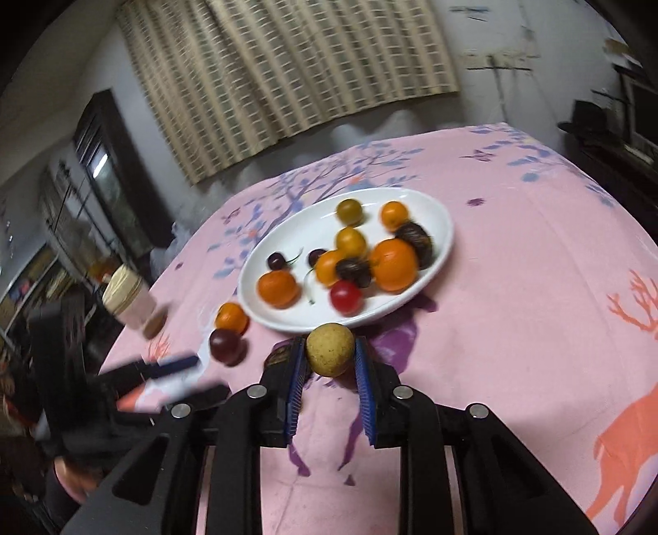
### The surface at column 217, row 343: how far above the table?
2.9 cm.

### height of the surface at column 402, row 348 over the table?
0.0 cm.

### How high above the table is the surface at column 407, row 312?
0.0 cm.

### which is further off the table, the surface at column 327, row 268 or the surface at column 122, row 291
The surface at column 122, row 291.

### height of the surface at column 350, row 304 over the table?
2.1 cm.

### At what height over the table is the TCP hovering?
6.9 cm.

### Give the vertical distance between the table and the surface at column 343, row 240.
3.3 cm.

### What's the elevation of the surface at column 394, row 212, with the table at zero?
3.0 cm.

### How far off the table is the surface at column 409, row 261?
3.5 cm.

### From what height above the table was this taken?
17.4 cm.

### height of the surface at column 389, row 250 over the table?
4.5 cm.

